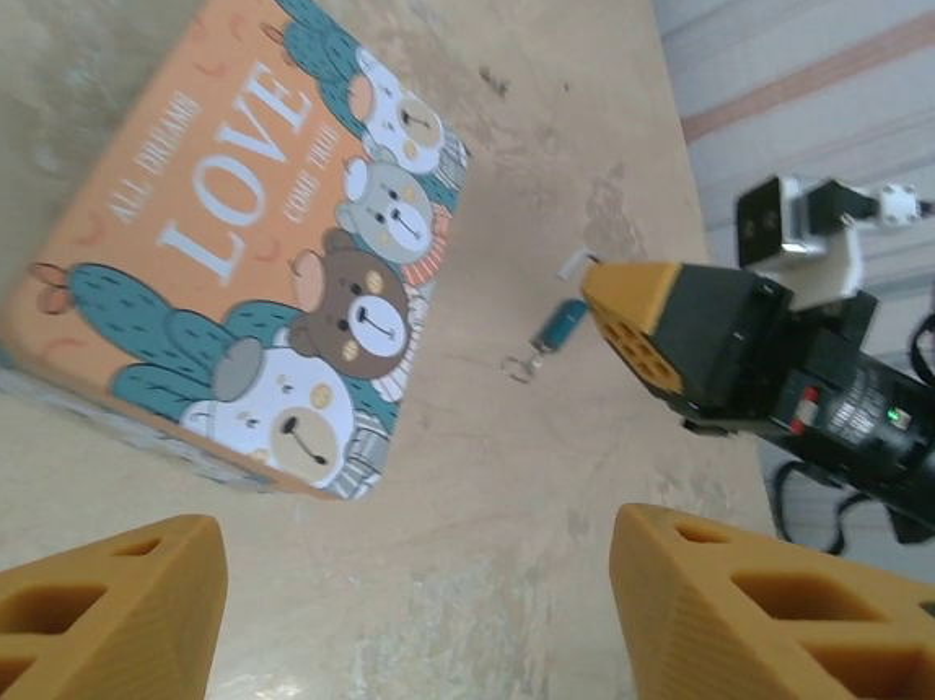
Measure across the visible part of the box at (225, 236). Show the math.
Actual size ≈ 12.7 cm
Edges: (104, 156), (412, 361)
Size in pixels = √((412 − 104)² + (361 − 156)²) = 370 px
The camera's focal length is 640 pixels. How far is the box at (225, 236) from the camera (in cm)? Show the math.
Depth = focal length × actual size / size in pixels = 640 × 12.7 / 370 = 22.0 cm
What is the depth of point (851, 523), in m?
0.64
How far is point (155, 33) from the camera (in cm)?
28.5
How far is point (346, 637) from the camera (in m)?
0.29
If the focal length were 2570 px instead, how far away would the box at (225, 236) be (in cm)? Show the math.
Depth = focal length × actual size / size in pixels = 2570 × 12.7 / 370 = 88.2 cm
